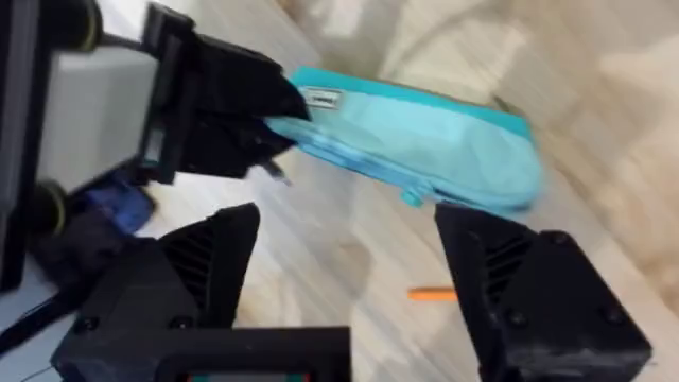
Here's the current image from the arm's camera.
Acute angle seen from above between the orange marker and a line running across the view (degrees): 15
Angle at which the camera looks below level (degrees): 60
